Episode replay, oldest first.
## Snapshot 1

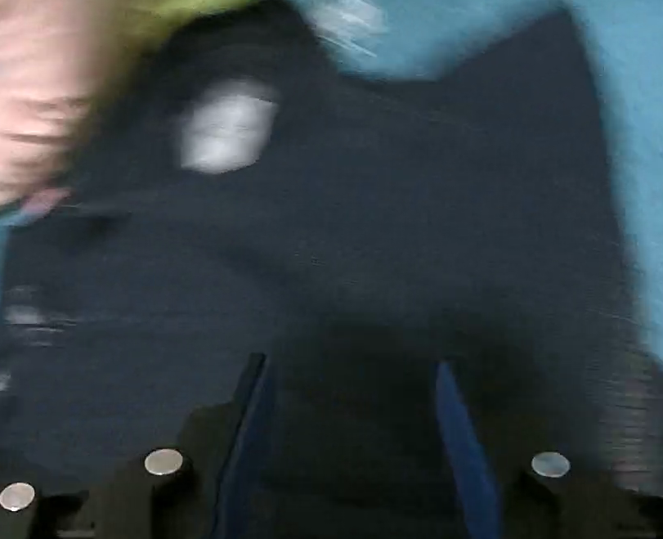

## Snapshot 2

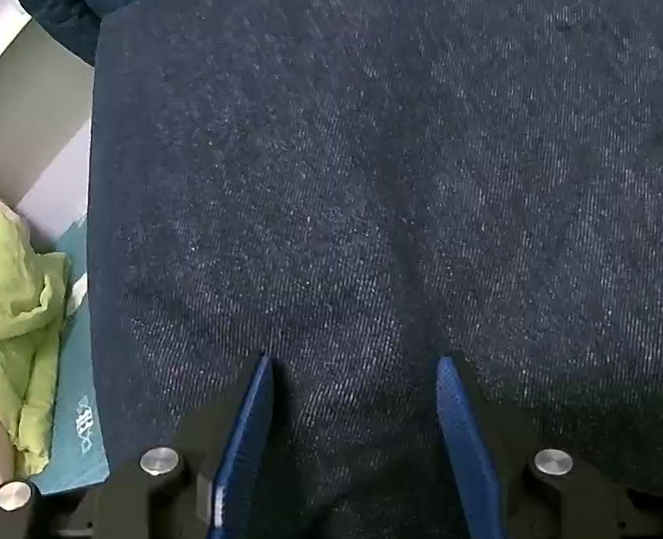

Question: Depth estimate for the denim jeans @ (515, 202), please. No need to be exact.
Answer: 13 centimetres

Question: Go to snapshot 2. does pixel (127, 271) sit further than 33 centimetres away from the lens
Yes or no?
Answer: no

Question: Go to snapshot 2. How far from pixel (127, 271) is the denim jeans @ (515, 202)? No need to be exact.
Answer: 11 centimetres

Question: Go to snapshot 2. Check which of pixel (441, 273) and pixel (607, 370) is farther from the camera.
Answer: pixel (441, 273)

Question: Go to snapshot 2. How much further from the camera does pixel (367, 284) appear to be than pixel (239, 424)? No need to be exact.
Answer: 4 centimetres

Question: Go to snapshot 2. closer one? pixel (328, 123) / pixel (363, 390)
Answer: pixel (363, 390)

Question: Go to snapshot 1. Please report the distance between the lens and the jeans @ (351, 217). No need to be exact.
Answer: 22 centimetres

